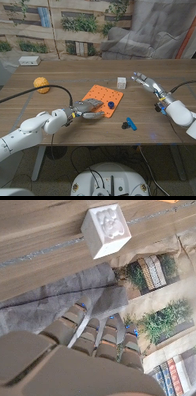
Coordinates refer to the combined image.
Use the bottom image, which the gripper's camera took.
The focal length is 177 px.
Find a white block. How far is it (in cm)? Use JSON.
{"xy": [106, 229], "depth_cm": 25.6}
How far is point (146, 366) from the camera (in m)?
0.645
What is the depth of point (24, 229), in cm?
22.5
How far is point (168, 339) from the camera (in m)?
0.692
